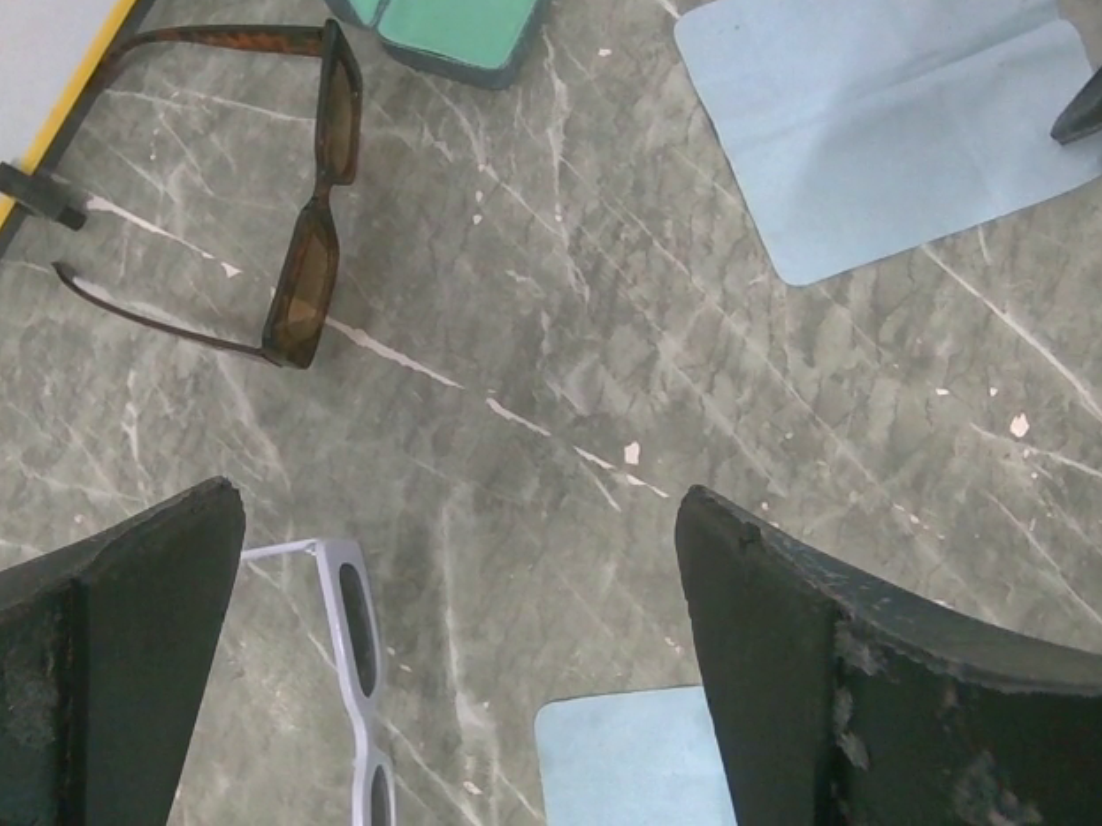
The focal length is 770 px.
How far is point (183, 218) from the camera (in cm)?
36.3
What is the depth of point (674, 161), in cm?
32.2
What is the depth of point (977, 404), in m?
0.285
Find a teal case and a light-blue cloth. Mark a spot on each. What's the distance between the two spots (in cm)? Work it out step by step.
Teal case: at (453, 25), depth ≈ 33.7 cm
Light-blue cloth: at (887, 84), depth ≈ 31.0 cm
Gap across the image ≈ 18.2 cm
Depth gap = 33.7 − 31.0 = 2.7 cm
Straight-line distance = √(gap across the image² + depth gap²) = √(18.2² + 2.7²) = 18.4 cm
